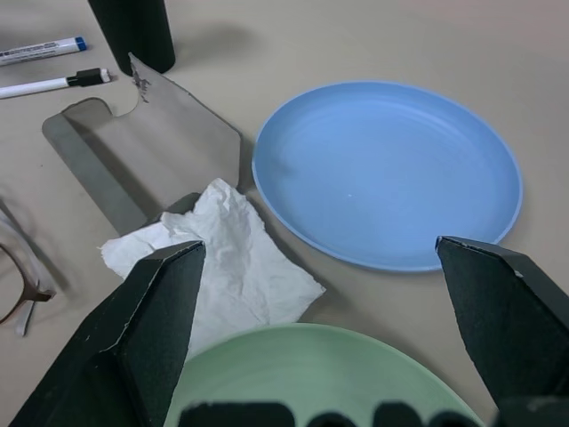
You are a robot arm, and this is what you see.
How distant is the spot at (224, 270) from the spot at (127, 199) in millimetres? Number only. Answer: 105
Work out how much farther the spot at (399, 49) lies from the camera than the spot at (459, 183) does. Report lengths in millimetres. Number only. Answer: 131
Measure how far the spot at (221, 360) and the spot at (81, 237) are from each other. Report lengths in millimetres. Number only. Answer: 142
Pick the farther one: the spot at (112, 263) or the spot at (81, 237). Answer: spot at (81, 237)
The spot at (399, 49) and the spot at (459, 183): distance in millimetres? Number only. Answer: 208
